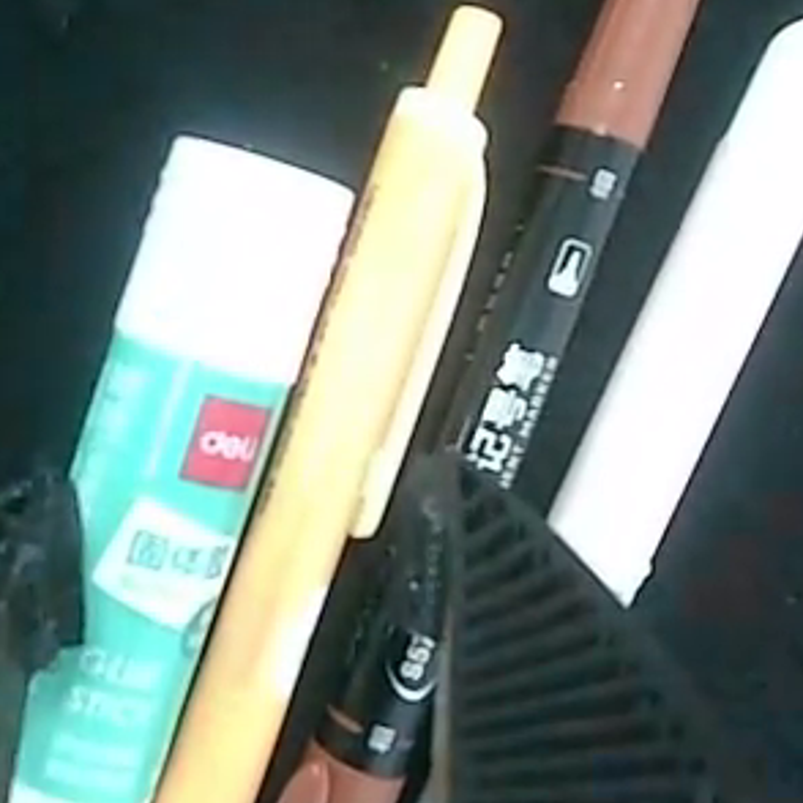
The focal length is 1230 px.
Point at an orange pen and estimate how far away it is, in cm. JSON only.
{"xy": [359, 473], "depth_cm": 13.1}
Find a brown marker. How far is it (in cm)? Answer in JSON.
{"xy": [591, 198], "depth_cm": 13.4}
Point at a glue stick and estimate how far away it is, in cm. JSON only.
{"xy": [176, 528], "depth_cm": 12.2}
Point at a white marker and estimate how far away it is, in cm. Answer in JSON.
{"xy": [719, 304], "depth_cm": 13.3}
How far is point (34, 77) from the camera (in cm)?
13.2
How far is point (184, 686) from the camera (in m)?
0.129
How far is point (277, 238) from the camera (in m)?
0.118
